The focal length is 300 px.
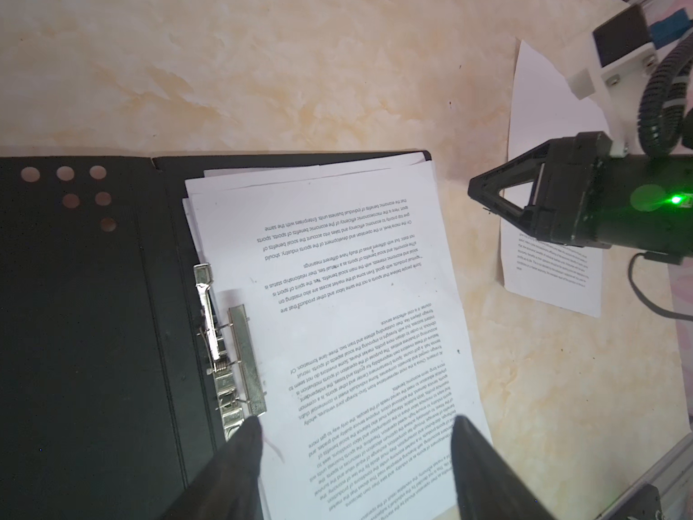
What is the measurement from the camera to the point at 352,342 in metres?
0.254

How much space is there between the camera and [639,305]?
18.08 inches

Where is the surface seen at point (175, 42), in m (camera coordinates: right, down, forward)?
(-0.122, -0.145, 0.221)

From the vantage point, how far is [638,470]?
423 millimetres

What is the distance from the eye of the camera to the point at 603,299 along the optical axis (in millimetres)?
421

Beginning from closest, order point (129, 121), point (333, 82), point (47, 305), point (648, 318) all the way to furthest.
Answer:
point (47, 305) < point (129, 121) < point (333, 82) < point (648, 318)

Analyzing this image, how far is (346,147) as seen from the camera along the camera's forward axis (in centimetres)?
27.0

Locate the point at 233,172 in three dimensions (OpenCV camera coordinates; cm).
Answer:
(-8.2, -5.9, 22.4)

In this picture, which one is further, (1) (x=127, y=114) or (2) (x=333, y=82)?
(2) (x=333, y=82)

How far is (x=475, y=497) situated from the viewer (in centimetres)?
7.5

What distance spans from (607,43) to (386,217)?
18.6 cm

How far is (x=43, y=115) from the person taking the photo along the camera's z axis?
188mm

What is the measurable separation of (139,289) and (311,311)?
0.113 metres

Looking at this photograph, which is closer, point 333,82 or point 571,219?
point 571,219

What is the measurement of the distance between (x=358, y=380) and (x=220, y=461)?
0.190 metres

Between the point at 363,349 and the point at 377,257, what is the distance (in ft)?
0.248

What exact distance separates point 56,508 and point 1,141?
7.69 inches

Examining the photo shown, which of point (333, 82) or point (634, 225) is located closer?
point (634, 225)

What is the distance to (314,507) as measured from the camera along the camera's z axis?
0.763 ft

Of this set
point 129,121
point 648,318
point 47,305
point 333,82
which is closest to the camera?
point 47,305

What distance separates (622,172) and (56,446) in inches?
14.46

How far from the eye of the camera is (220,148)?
0.227 meters

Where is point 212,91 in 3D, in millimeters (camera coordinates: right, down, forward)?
(-99, -117, 228)
